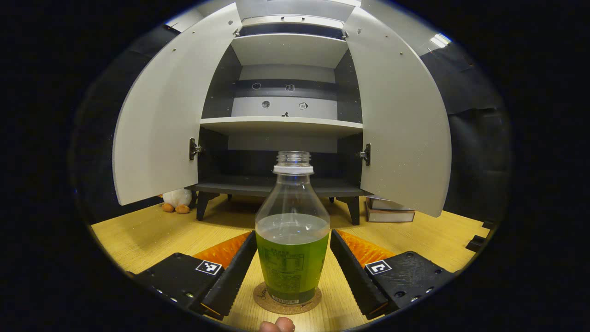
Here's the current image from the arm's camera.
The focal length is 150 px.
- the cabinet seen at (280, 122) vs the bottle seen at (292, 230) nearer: The bottle
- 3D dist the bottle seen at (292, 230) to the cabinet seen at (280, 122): 31.5 centimetres
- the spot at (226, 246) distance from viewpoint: 10.1 centimetres
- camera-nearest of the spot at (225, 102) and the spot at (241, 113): The spot at (225, 102)
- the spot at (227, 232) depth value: 33.2 centimetres
